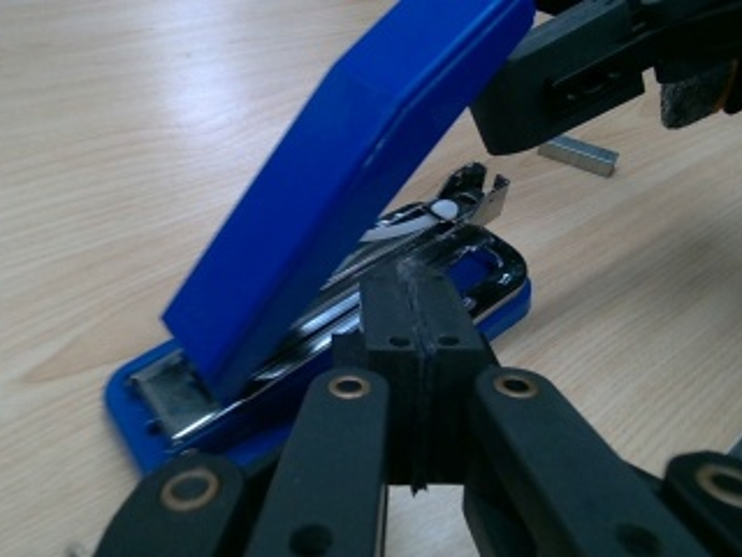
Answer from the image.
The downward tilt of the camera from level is 43 deg.
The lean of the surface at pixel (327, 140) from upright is 48 deg.
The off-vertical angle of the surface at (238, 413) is 20 deg.
